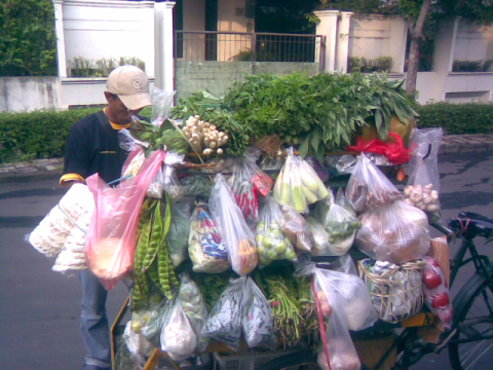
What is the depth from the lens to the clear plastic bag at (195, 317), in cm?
207.8
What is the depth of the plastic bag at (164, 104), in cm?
238.1
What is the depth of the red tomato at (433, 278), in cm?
231.1
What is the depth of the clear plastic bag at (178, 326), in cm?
202.3
